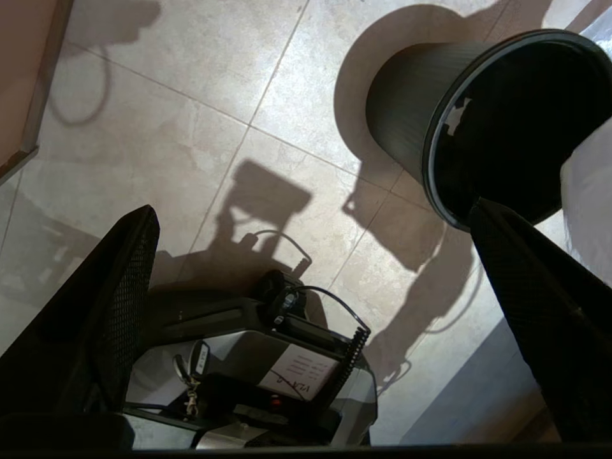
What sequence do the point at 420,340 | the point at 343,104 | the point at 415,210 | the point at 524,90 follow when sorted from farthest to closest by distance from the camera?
the point at 420,340 > the point at 415,210 > the point at 343,104 > the point at 524,90

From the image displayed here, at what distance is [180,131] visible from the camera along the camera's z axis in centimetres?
67.0

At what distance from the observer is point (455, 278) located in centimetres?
94.3

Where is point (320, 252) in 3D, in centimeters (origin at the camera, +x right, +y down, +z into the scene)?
(2.8, 4.6, 83.2)

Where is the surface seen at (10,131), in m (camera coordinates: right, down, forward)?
(-0.382, -0.128, 0.509)

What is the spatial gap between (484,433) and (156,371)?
103.7 cm

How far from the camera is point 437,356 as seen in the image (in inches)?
40.90

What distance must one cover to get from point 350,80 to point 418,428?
0.937 metres

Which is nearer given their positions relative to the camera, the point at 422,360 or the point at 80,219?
the point at 80,219

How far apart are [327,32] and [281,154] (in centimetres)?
20.6

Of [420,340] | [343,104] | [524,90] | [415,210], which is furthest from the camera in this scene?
[420,340]

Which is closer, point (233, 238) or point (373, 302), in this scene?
point (233, 238)

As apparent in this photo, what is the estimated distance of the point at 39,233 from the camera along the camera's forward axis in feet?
2.237

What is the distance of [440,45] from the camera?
60.9 centimetres

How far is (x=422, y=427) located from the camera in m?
1.146

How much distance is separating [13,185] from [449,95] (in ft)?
2.164

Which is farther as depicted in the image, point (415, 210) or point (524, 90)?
point (415, 210)

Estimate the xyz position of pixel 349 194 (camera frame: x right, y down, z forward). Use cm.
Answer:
(7.9, -6.5, 79.2)

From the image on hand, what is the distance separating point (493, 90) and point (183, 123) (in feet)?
1.638

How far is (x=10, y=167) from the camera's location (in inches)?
20.71

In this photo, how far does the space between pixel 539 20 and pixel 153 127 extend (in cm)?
66.7

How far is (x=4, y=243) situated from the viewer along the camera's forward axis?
67.4 centimetres

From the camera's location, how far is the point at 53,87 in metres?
0.602
